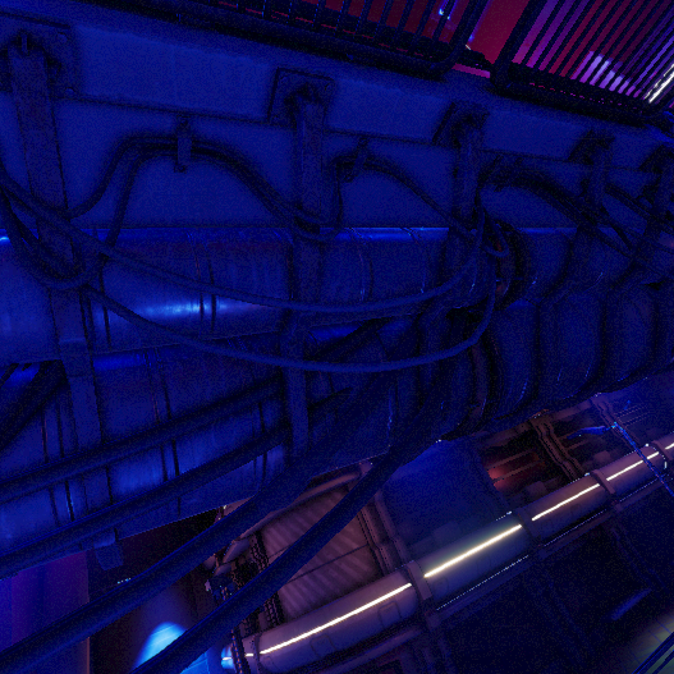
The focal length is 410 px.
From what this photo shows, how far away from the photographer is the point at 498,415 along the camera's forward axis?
5402 mm

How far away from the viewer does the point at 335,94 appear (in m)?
2.84

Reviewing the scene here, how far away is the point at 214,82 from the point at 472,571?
49.6 ft

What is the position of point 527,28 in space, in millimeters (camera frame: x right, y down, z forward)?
(1561, -2536, 3342)

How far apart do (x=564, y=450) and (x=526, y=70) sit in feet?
58.7

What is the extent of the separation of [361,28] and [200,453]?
132 inches

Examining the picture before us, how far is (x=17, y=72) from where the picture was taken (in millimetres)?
1857

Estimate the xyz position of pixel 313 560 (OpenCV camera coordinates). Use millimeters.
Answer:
(-781, 7371, 13665)

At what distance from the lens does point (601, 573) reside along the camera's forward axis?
16.4 metres

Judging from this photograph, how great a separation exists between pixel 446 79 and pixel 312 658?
47.2 feet

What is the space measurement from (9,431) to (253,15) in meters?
3.08

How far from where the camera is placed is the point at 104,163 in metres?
2.67

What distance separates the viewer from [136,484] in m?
3.01

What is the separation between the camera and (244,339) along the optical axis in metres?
3.80

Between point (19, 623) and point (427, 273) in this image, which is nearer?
point (427, 273)

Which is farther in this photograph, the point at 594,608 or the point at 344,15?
the point at 594,608

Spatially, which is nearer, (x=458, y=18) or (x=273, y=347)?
(x=273, y=347)

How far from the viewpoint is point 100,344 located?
8.70 feet

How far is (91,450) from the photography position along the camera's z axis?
266 centimetres

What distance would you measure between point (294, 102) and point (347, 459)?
3213 mm

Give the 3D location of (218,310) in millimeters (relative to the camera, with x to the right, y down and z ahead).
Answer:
(-848, -194, 2883)

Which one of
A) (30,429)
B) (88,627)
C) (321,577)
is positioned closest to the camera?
(88,627)

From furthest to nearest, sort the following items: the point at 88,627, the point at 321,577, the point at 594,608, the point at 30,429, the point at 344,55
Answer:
the point at 594,608
the point at 321,577
the point at 344,55
the point at 30,429
the point at 88,627
